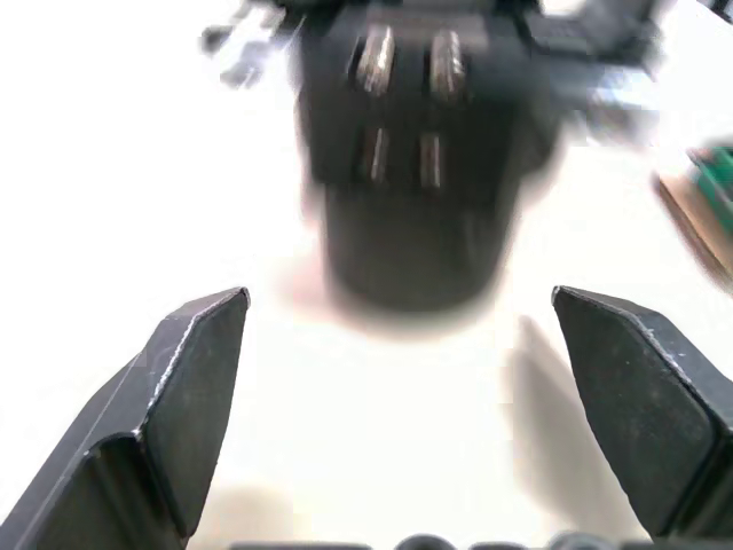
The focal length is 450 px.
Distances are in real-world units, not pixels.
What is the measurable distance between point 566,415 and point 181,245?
11.0 cm

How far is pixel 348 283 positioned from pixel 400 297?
1.4 centimetres

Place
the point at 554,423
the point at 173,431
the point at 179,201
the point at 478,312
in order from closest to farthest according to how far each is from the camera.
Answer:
the point at 173,431
the point at 554,423
the point at 478,312
the point at 179,201

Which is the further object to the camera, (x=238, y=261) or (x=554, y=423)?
(x=238, y=261)

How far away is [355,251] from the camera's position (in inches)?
4.15

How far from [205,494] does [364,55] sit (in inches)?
2.96

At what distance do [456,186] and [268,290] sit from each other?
0.198 feet

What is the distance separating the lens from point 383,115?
70mm

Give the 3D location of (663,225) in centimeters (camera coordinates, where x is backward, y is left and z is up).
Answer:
(-14.0, -9.3, 1.5)

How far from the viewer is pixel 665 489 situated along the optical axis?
0.213ft

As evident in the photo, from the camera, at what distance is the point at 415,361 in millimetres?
104

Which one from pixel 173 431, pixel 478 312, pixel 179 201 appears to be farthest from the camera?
pixel 179 201

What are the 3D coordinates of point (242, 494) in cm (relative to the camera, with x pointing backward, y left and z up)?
(-8.2, 2.3, -4.0)

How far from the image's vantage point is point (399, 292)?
0.357 feet

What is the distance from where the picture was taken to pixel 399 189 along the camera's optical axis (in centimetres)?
8.1

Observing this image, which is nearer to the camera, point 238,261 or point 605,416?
point 605,416

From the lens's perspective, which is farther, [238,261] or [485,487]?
[238,261]

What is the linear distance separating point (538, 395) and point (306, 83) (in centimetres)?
7.8

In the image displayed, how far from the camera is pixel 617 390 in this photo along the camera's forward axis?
76 mm

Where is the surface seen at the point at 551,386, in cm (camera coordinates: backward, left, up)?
(-9.9, -4.1, -2.5)

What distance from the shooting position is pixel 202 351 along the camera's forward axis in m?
0.075

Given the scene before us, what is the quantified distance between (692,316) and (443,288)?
2.55 inches

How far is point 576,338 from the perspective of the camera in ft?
0.297
